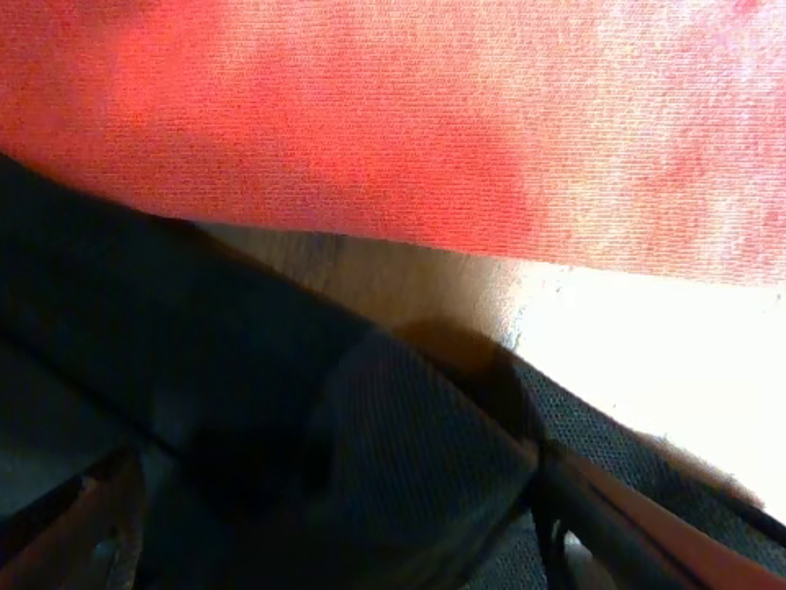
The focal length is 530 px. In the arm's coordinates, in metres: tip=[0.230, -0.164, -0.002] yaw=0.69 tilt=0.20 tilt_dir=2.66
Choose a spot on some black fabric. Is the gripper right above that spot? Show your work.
Black fabric: pixel (46, 333)
Where the gripper would land: (333, 487)
Gap right in the image: about -0.053 m
Gap up in the image: about 0.025 m
Image right, in the arm's axes = (cos(yaw), sin(yaw)) = (cos(0.69), sin(0.69)) = (0.771, 0.637)
Image up, in the arm's axes = (-sin(yaw), cos(yaw)) = (-0.637, 0.771)
Move = gap right * image right + gap up * image up = -0.053 * (0.771, 0.637) + 0.025 * (-0.637, 0.771) = (-0.057, -0.014) m
Target = tip + move = (0.230, -0.164) + (-0.057, -0.014) = (0.173, -0.178) m
Distance to move = sqrt((-0.057)^2 + (-0.014)^2) = 0.059 m
Lined up (within 0.02 m)? 0.059 >= 0.02, so no
